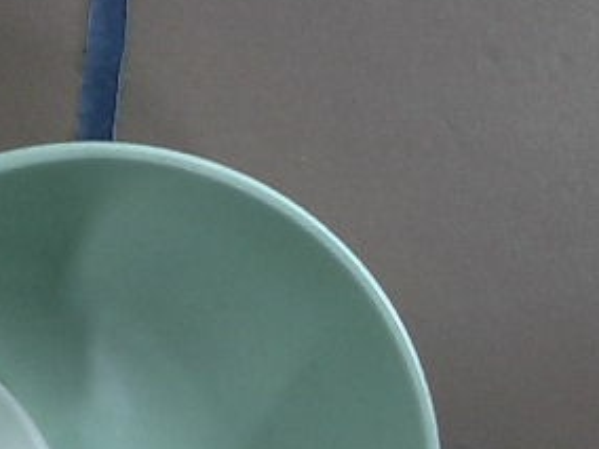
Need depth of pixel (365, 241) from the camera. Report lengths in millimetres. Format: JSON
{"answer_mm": 246}
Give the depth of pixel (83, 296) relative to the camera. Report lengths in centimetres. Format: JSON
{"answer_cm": 20.8}
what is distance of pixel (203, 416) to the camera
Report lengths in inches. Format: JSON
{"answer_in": 8.7}
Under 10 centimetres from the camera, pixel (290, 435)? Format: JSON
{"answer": false}
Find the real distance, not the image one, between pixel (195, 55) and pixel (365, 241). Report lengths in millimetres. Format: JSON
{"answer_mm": 63}
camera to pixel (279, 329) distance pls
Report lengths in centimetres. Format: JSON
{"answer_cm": 20.4}
